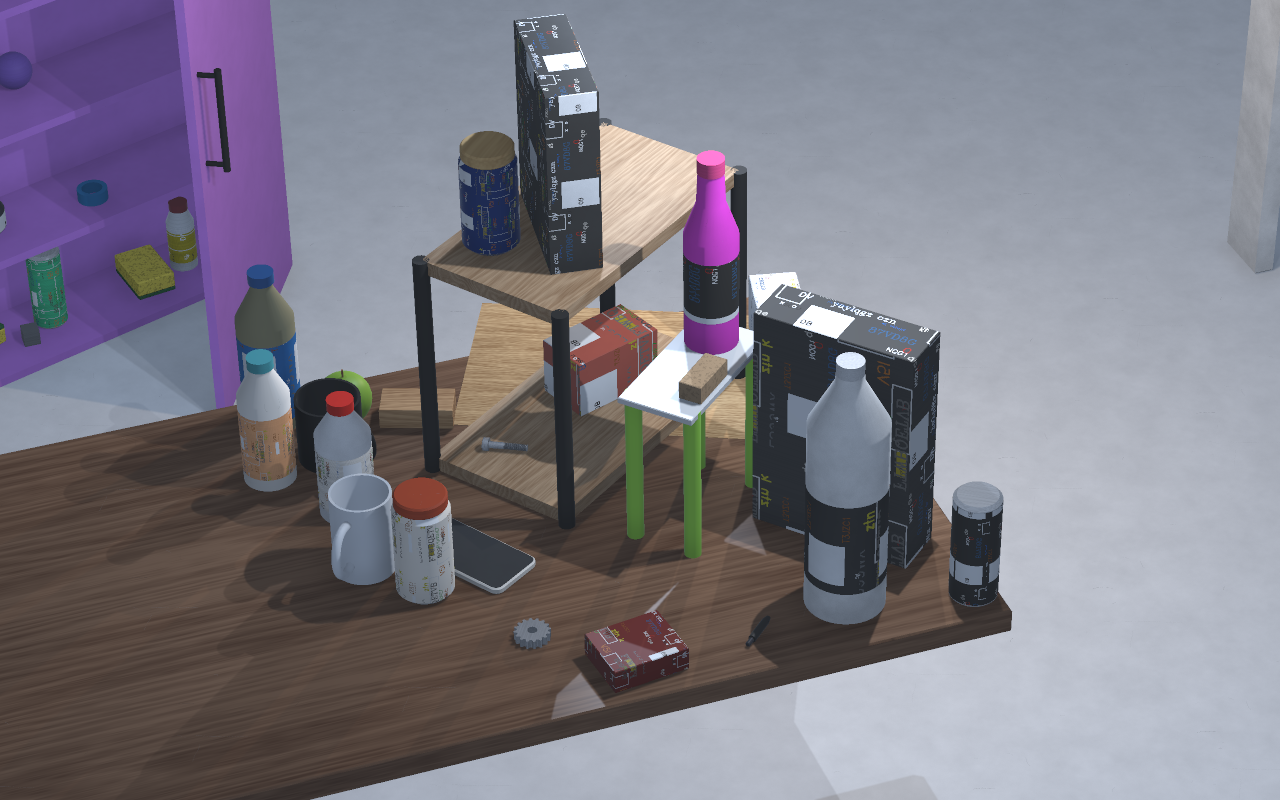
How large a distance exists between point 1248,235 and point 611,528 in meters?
2.02

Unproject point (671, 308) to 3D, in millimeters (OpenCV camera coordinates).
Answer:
(49, -144, 5533)

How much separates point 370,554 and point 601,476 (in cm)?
29.7

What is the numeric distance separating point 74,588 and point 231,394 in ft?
5.04

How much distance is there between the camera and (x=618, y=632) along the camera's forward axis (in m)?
3.68

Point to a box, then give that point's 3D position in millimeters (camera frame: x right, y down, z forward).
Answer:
(803, 376), at (173, -25, 3732)

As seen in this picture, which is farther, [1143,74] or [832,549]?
[1143,74]

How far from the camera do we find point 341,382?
396.6 centimetres

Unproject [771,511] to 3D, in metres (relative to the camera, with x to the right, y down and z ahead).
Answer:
(0.144, 0.122, 3.861)

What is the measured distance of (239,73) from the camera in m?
5.21

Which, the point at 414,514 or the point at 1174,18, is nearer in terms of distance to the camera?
the point at 414,514

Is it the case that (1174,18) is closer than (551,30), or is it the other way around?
(551,30)

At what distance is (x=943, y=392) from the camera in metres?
5.34

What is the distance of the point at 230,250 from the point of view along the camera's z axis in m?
5.24

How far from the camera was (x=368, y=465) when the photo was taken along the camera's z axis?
3851 millimetres

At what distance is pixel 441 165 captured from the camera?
588.5 cm

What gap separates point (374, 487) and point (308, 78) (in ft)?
7.99

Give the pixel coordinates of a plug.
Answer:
[758,630]

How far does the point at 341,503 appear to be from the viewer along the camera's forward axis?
12.465 feet
